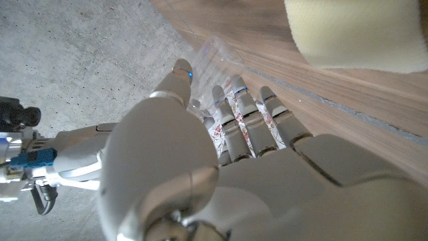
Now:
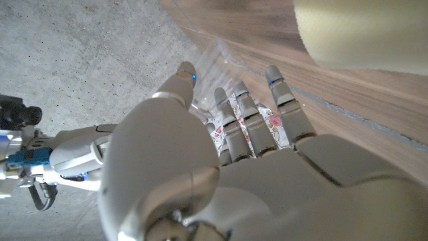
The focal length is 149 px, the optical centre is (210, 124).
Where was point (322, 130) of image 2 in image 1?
[318, 123]
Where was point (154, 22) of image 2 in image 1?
[150, 25]
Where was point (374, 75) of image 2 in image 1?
[362, 72]
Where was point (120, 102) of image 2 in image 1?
[119, 106]
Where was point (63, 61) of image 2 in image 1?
[60, 68]
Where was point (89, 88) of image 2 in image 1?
[87, 94]
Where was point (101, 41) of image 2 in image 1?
[98, 46]
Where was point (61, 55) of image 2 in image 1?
[59, 62]
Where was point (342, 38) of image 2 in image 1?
[331, 42]
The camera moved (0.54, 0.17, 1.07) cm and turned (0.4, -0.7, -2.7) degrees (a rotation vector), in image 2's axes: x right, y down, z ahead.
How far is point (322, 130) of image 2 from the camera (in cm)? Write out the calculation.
Same point in image 1: (318, 123)
Lens distortion: small
Corrected for the turn = (318, 123) rotated by (-0.4, 0.7, 2.7) degrees = (321, 129)
Disparity in x = 321 - 322 = -1 px, too small to triangulate
Depth ≈ 35.0 cm
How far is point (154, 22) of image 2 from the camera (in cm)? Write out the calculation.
Same point in image 1: (150, 25)
Lens distortion: small, but non-square pixels can throw off triangulation
Depth ≈ 61.7 cm
